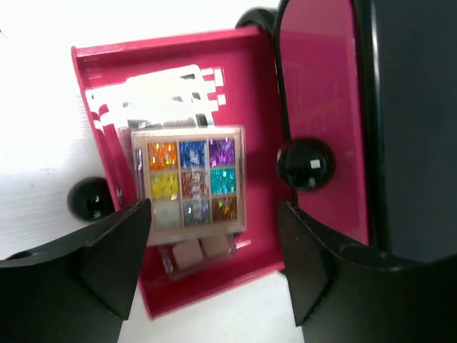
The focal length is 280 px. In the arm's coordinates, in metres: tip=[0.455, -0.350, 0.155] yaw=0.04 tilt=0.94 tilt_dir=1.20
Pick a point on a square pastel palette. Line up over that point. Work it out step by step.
Square pastel palette: pixel (191, 174)
Where the gripper would land: (188, 197)
Offset right in the image ~ 0.002 m
Offset up in the image ~ 0.015 m
Image right, in the arm's axes = (cos(yaw), sin(yaw)) = (cos(0.04), sin(0.04)) = (0.999, 0.040)
Image up, in the arm's axes = (-sin(yaw), cos(yaw)) = (-0.040, 0.999)
Move = offset right * image right + offset up * image up = 0.002 * (0.999, 0.040) + 0.015 * (-0.040, 0.999) = (0.001, 0.015) m
New position = tip + move = (0.455, -0.350) + (0.001, 0.015) = (0.456, -0.335) m
Length of the move = sqrt(0.001**2 + 0.015**2) = 0.015 m
Lined up before the move (within 0.02 m)? 0.015 < 0.02, so yes
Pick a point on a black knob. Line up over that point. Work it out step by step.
Black knob: pixel (305, 166)
Where the gripper would land: (188, 197)
Offset right in the image ~ 0.038 m
Offset up in the image ~ 0.022 m
Image right, in the arm's axes = (cos(yaw), sin(yaw)) = (cos(0.04), sin(0.04)) = (0.999, 0.040)
Image up, in the arm's axes = (-sin(yaw), cos(yaw)) = (-0.040, 0.999)
Move = offset right * image right + offset up * image up = 0.038 * (0.999, 0.040) + 0.022 * (-0.040, 0.999) = (0.037, 0.023) m
New position = tip + move = (0.455, -0.350) + (0.037, 0.023) = (0.492, -0.327) m
Length of the move = sqrt(0.037**2 + 0.023**2) = 0.044 m
Lined up before the move (within 0.02 m)? 0.044 >= 0.02, so no
